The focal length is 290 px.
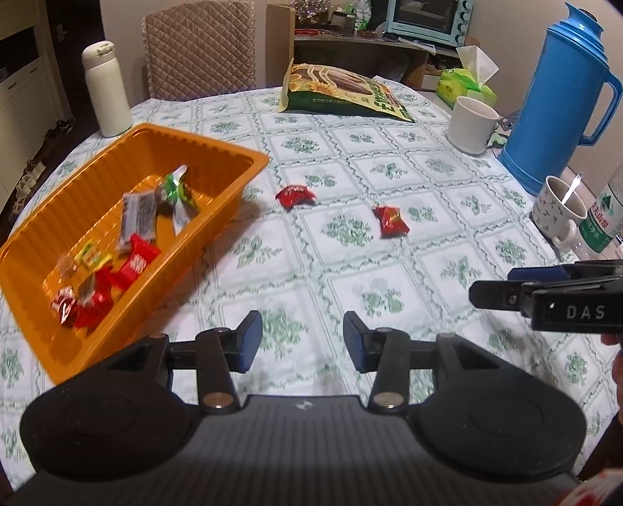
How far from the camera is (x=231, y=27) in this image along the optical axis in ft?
2.720

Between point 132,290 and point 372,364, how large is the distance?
0.163 metres

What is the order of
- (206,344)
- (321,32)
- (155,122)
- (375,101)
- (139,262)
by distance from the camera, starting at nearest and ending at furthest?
1. (206,344)
2. (139,262)
3. (155,122)
4. (375,101)
5. (321,32)

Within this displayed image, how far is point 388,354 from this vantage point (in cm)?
8.2

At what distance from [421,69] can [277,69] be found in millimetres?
614

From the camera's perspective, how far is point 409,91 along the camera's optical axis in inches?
23.23

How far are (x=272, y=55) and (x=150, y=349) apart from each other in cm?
129.1

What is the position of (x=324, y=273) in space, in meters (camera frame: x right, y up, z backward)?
(0.019, -0.025, -0.270)

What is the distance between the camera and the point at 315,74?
0.493 m

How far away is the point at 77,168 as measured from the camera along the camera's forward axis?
1.214 feet

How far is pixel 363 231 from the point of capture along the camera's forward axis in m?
0.306

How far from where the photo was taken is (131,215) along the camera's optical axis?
273 mm

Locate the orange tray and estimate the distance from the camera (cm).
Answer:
(249,171), 25.9 cm

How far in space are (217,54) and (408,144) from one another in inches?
34.57

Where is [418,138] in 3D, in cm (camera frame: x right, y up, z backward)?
(19.7, 18.5, -44.9)

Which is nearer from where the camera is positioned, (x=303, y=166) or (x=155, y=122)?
(x=303, y=166)

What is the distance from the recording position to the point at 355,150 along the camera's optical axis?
409 millimetres

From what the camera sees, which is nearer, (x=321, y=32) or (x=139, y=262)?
(x=139, y=262)
